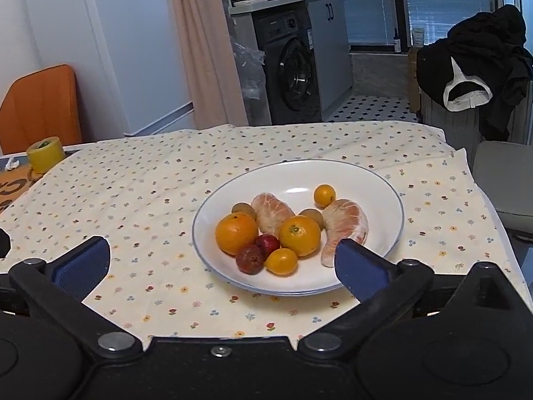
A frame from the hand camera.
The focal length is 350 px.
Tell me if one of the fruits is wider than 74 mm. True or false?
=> false
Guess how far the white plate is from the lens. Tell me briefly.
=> Estimated at 343 mm.
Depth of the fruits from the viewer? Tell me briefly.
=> Its depth is about 310 mm.
